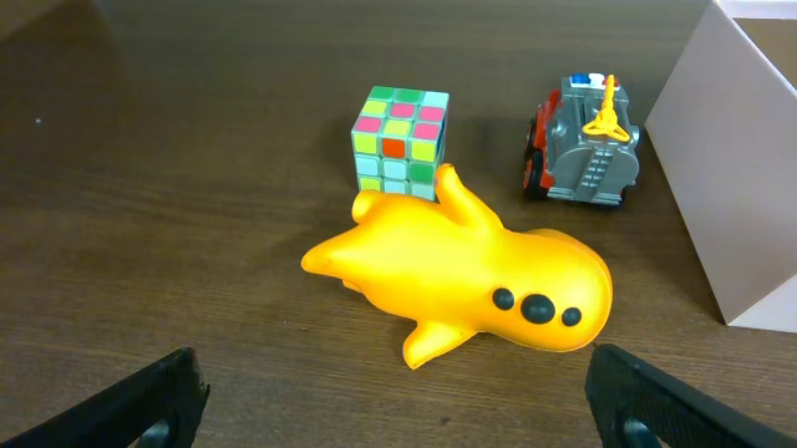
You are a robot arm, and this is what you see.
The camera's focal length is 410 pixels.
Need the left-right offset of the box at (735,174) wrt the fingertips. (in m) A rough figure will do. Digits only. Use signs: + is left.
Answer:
-0.19
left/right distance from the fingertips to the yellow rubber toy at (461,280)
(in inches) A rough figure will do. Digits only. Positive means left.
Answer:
-1
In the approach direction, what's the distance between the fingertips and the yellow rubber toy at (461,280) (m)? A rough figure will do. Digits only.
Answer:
0.09
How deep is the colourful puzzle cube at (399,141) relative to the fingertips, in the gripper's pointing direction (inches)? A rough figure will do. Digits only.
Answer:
7
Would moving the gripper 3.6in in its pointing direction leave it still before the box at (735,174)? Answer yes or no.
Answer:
yes
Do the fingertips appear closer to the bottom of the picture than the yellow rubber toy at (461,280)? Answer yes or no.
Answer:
yes
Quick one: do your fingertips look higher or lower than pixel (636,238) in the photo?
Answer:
lower
